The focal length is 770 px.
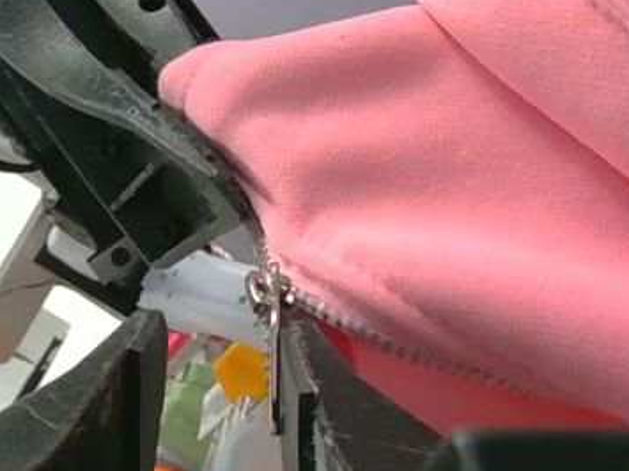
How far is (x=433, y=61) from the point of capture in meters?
0.153

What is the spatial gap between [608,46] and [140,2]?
132mm

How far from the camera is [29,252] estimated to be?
97.7 centimetres

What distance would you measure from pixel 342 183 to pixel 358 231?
0.011 metres

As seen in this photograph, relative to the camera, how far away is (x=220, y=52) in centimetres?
17.4

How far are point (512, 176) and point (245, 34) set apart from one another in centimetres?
55.8

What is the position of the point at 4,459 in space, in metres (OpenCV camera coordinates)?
(-0.031, 0.022, 0.074)

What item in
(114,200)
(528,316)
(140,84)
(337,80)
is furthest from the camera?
(114,200)

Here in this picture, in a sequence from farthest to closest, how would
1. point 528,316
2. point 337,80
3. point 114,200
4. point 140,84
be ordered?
point 114,200 → point 140,84 → point 337,80 → point 528,316

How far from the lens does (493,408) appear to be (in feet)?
0.503

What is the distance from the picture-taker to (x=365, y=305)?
0.152 metres

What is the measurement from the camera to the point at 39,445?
7.9 cm

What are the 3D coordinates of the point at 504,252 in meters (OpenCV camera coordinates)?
(0.035, 0.003, 0.145)

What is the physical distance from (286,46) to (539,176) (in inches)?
2.33

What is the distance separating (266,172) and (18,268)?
89.5cm

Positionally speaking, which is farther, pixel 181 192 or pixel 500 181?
pixel 181 192

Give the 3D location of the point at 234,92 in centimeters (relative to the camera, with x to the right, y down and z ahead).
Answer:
(-1.8, -3.1, 16.7)

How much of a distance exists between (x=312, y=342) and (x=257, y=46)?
76mm

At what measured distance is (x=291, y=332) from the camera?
13.0 centimetres

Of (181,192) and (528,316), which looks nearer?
(528,316)

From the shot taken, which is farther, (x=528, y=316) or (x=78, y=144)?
(x=78, y=144)

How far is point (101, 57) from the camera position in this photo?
21.2 centimetres

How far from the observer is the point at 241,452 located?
0.905 metres
